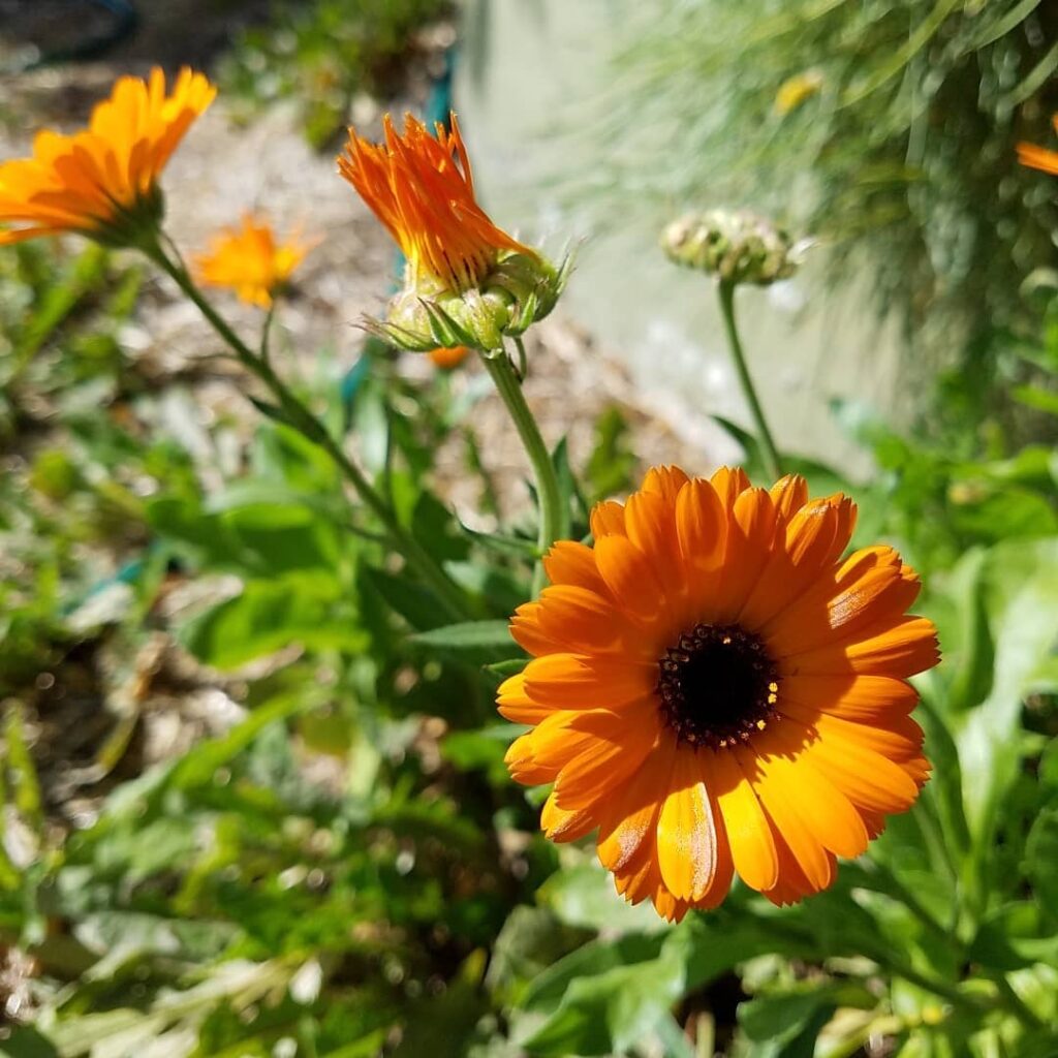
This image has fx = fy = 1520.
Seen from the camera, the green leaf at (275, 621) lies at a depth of 0.379 m.
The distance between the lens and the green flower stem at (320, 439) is 0.263 m.
